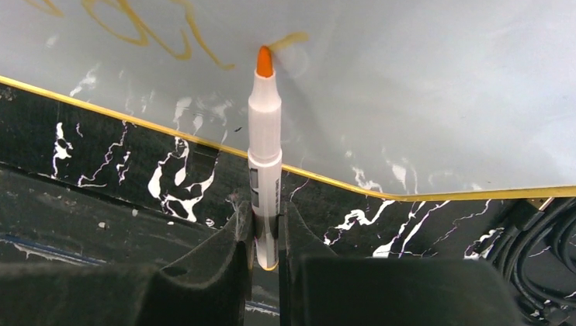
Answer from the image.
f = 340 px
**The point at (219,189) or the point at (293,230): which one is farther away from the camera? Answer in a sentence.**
Looking at the point at (219,189) and the point at (293,230), the one further back is the point at (219,189).

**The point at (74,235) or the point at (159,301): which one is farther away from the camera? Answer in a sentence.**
Looking at the point at (74,235) and the point at (159,301), the one further back is the point at (74,235).

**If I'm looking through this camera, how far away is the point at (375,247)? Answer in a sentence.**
The estimated depth of the point at (375,247) from the camera is 26.2cm.

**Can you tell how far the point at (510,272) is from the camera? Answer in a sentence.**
In camera coordinates, the point at (510,272) has a depth of 26.5cm.

